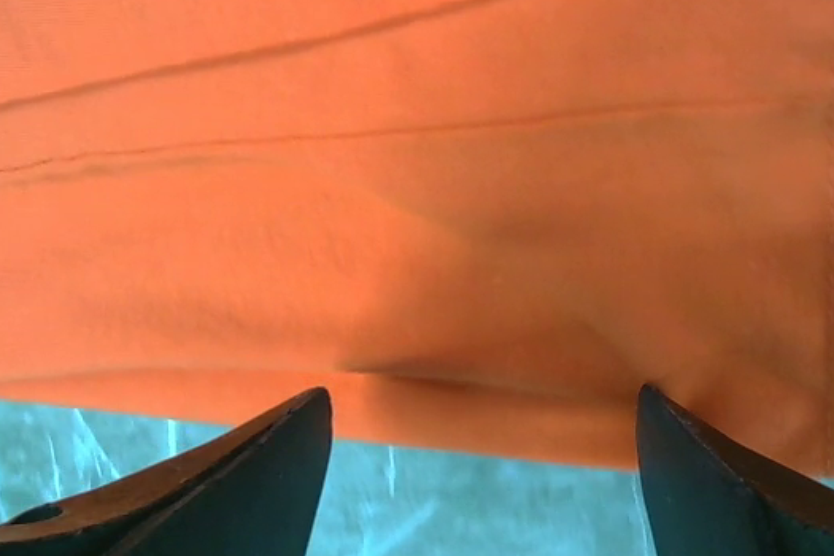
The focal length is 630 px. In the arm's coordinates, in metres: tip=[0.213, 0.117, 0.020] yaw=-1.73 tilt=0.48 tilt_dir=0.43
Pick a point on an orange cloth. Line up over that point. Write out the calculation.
Orange cloth: at (478, 193)
Spot straight below the gripper: (491, 387)
Error right in the image ≈ -0.003 m
Error up in the image ≈ 0.049 m
Image right, in the arm's axes = (cos(yaw), sin(yaw)) = (cos(-1.73), sin(-1.73)) = (-0.159, -0.987)
Image up, in the arm's axes = (-sin(yaw), cos(yaw)) = (0.987, -0.159)
Move = error right × image right + error up × image up = -0.003 × (-0.159, -0.987) + 0.049 × (0.987, -0.159) = (0.049, -0.005) m
New position = tip + move = (0.213, 0.117) + (0.049, -0.005) = (0.262, 0.112) m
Distance to move = √(0.049² + (-0.005)²) = 0.049 m
Already lined up (within 0.02 m)? 0.049 ≥ 0.02, so no
